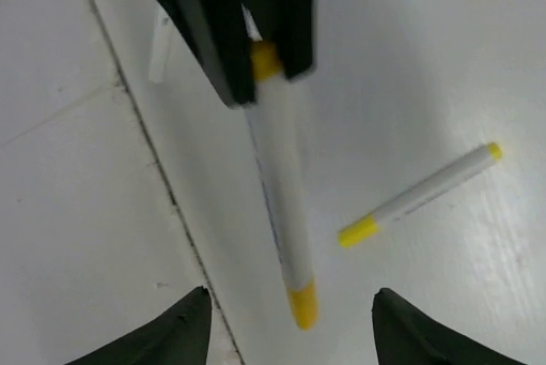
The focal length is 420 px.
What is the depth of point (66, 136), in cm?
34.7
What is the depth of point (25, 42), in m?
0.335
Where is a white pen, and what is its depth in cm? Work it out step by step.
Position in the image: (453, 176)
Endpoints: (340, 243), (499, 147)
Size in the image = √((499 - 340)² + (243 - 147)²) = 186 px
True size ≈ 12.3 cm
Distance = focal length × true size / size in the image = 420 × 12.3 / 186 = 27.8 cm
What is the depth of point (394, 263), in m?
0.305
